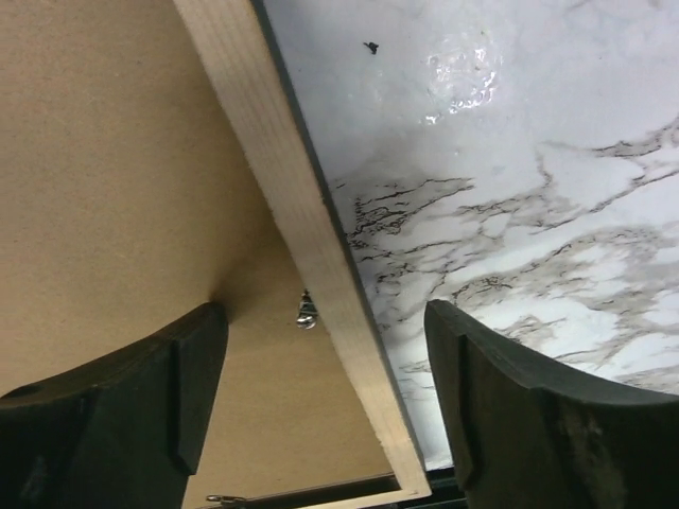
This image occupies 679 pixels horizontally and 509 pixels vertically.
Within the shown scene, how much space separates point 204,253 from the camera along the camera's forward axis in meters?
0.139

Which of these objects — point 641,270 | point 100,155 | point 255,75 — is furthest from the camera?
point 641,270

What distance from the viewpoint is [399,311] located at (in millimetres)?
173

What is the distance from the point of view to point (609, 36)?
0.365 ft

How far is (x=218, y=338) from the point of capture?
0.139 metres

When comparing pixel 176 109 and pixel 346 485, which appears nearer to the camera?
pixel 176 109

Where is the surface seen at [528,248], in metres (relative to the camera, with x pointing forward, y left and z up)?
(0.156, -0.070, 0.003)

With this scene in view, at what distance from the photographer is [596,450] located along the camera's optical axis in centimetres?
5.3

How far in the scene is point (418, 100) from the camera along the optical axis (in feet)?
0.390

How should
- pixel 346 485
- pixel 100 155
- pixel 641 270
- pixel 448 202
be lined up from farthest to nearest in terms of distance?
1. pixel 346 485
2. pixel 641 270
3. pixel 448 202
4. pixel 100 155

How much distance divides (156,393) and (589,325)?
179 millimetres

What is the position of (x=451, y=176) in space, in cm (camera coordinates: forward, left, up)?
(13.5, -3.5, 2.6)

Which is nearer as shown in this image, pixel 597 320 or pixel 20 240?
pixel 20 240

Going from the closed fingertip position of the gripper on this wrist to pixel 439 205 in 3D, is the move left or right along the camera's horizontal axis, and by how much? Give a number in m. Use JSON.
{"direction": "right", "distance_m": 0.039}

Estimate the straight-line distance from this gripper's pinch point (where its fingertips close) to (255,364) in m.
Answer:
0.046

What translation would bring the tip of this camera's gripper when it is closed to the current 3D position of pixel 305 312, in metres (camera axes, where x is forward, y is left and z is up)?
(0.006, 0.008, -0.001)

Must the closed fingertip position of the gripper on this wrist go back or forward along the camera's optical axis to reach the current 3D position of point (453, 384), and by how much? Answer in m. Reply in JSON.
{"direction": "back", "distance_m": 0.033}

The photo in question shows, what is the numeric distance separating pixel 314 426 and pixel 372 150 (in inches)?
5.44

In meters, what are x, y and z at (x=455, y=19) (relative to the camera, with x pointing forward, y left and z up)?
(0.107, -0.029, 0.061)

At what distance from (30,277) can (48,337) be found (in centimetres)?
2.9

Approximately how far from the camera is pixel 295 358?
0.172 m

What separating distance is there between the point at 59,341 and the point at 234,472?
11.7cm

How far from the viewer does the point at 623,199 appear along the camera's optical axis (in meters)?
0.145

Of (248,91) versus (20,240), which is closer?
(248,91)

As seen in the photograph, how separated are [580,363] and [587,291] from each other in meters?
0.052

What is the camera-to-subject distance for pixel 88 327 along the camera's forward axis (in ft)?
0.506

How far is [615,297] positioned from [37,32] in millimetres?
217
